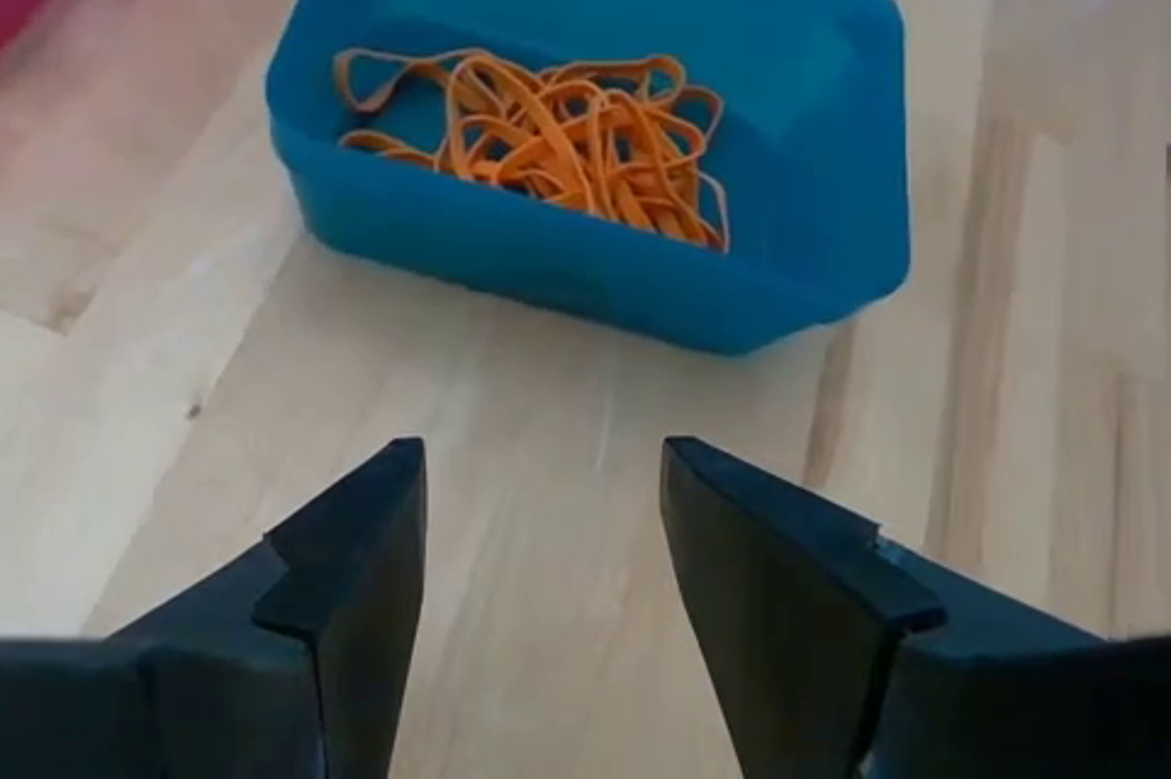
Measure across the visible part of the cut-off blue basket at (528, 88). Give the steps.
Real span ≈ 18.6 cm
Opposite edges: (290, 22), (907, 193)
Span in the image = √((907 − 290)² + (193 − 22)²) = 640 px
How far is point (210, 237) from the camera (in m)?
0.26
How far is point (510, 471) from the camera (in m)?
0.25
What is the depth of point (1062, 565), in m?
0.27
